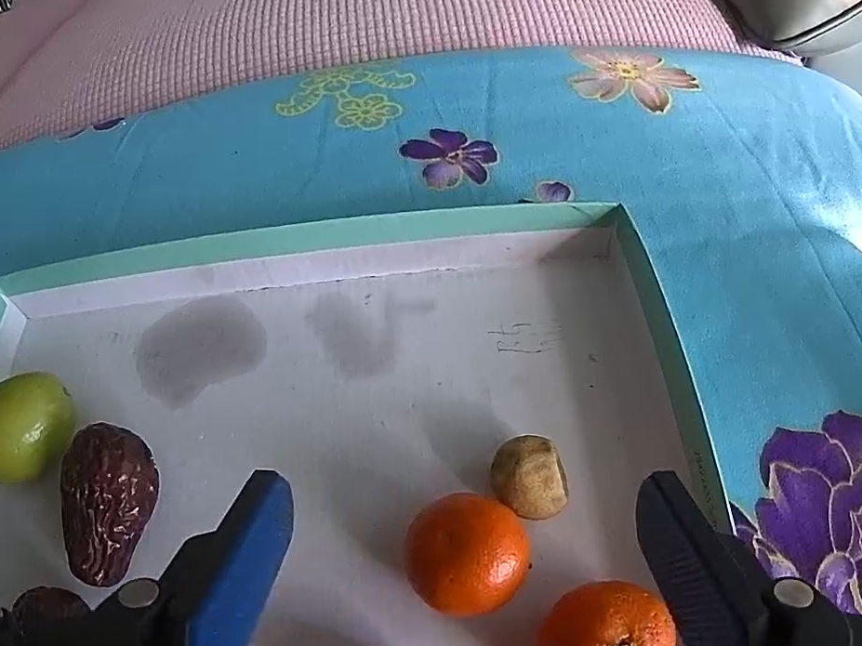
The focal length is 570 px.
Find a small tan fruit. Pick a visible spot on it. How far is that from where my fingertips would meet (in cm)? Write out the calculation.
Where the fingertips would meet: pixel (465, 487), depth ≈ 12.9 cm
Small tan fruit: pixel (527, 478), depth ≈ 16.4 cm
Ahead = object depth − fingertip depth = 16.4 − 12.9 = 3.5 cm
Right of the fingertips ≈ 1.9 cm
Down from the fingertips ≈ 0.7 cm
Distance = √(ahead² + right² + down²) = √(3.5² + 1.9² + 0.7²) = 4.0 cm
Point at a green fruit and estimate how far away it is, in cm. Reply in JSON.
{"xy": [21, 428], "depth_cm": 16.2}
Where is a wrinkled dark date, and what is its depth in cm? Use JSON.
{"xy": [109, 473], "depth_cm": 15.6}
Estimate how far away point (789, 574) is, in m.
0.158
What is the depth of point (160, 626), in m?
0.066
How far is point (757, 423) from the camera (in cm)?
19.0
